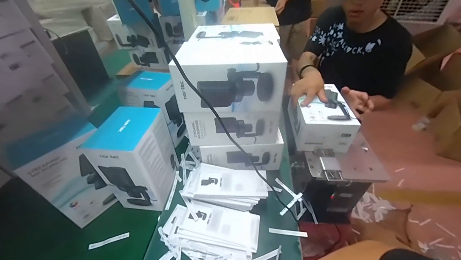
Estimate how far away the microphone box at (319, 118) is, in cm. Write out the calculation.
Endpoints: (290, 121), (360, 122)
True size ≈ 23.7 cm
Size in pixels = √((360 − 290)² + (122 − 121)²) = 70 px
Focal length ≈ 200 px
Depth = focal length × true size / size in pixels = 200 × 23.7 / 70 = 67.7 cm
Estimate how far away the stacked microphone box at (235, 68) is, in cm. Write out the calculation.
Endpoints: (168, 66), (287, 66)
True size ≈ 31.0 cm
Size in pixels = 287 − 168 = 119 px
Depth = focal length × true size / size in pixels = 200 × 31.0 / 119 = 52.1 cm
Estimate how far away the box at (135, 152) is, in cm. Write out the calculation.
Endpoints: (129, 106), (129, 208)
True size ≈ 26.5 cm
Size in pixels = 208 − 106 = 102 px
Depth = focal length × true size / size in pixels = 200 × 26.5 / 102 = 52.0 cm
